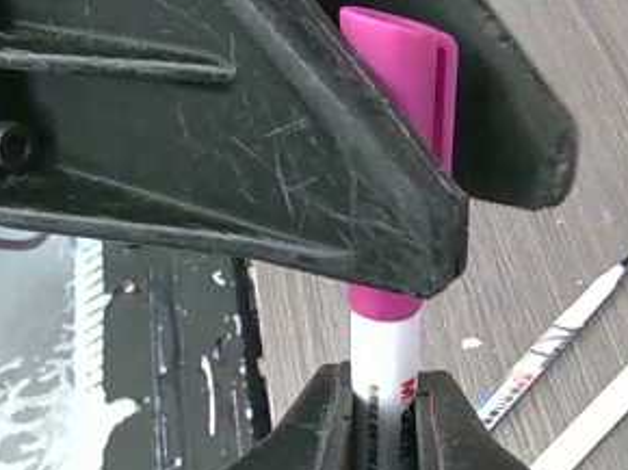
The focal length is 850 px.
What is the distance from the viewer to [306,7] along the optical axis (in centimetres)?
10.2

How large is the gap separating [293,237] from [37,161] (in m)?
0.048

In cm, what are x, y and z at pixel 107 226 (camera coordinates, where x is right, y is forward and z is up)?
(-2.9, 12.2, 0.1)

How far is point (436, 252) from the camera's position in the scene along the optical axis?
9.9cm

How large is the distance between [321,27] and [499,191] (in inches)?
1.48

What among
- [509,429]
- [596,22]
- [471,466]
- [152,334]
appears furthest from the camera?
[152,334]

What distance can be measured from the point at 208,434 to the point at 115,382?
87 millimetres

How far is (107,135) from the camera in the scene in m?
0.127

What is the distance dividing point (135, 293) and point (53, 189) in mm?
423

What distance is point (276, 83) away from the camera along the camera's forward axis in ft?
0.342

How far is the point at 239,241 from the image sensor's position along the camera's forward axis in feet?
0.376

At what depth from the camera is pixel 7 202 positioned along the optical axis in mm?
128

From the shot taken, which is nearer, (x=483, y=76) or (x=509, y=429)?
(x=483, y=76)

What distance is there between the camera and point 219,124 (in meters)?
0.112

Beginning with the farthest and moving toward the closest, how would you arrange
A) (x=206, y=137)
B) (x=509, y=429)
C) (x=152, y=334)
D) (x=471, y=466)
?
1. (x=152, y=334)
2. (x=509, y=429)
3. (x=206, y=137)
4. (x=471, y=466)

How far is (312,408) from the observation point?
0.119 metres

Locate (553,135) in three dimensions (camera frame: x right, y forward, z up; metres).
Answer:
(0.033, 0.115, 0.014)

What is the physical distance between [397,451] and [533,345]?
25.7cm

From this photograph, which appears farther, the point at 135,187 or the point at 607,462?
the point at 607,462

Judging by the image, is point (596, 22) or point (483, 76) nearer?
point (483, 76)

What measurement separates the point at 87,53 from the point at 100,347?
44.6cm

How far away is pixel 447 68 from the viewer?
4.21 inches

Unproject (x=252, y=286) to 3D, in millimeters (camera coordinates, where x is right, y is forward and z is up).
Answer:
(-35, 500, -31)
